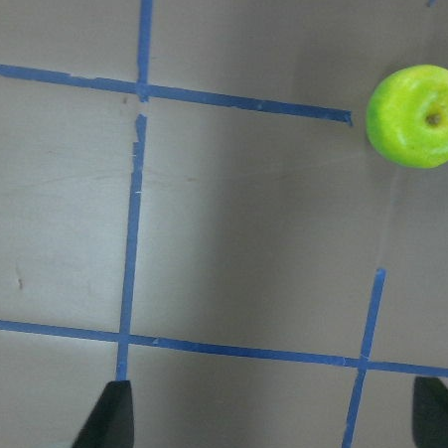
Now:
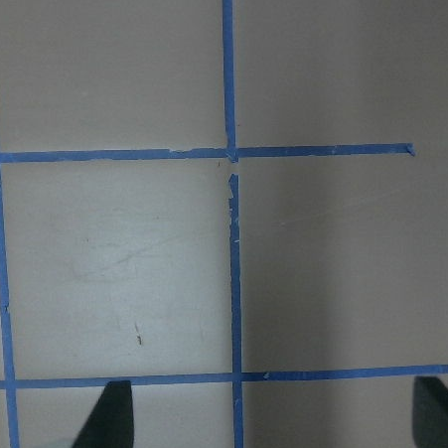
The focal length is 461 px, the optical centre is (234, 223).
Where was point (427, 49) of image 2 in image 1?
[387, 1]
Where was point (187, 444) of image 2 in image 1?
[61, 400]
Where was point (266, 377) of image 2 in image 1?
[155, 343]
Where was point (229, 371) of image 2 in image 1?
[116, 330]
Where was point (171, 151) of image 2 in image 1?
[71, 76]
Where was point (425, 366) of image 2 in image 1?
[328, 356]
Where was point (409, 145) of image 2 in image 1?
[347, 113]
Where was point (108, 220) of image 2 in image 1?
out of view
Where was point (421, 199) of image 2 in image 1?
[351, 176]
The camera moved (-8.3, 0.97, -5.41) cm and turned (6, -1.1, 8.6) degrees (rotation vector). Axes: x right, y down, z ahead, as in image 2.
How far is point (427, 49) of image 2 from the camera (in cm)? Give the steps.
Same point in image 1: (387, 1)
Lens distortion: small
Without the rotation = (387, 1) rotated by (-6, 1.1, -8.6) degrees = (360, 37)
Shift in x = 360 - 427 = -67 px
Pixels from centre = 360 - 234 = 126 px
Depth = (focal length * move right - pixels from centre * move ahead) / shift = (461 * (-8.3) - 126 * (-5.41)) / (-67) = (-3826.3 - (-681.66)) / (-67) = -3144.64 / (-67) = 46.9 cm
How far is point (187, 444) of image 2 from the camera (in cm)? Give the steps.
Same point in image 1: (61, 400)
Lens distortion: small
Without the rotation = (61, 400) rotated by (-6, 1.1, -8.6) degrees = (96, 481)
Shift in x = 96 - 187 = -91 px
Pixels from centre = 96 - 234 = -138 px
Depth = (focal length * move right - pixels from centre * move ahead) / shift = (461 * (-8.3) - (-138) * (-5.41)) / (-91) = (-3826.3 - 746.58) / (-91) = -4572.88 / (-91) = 50.3 cm
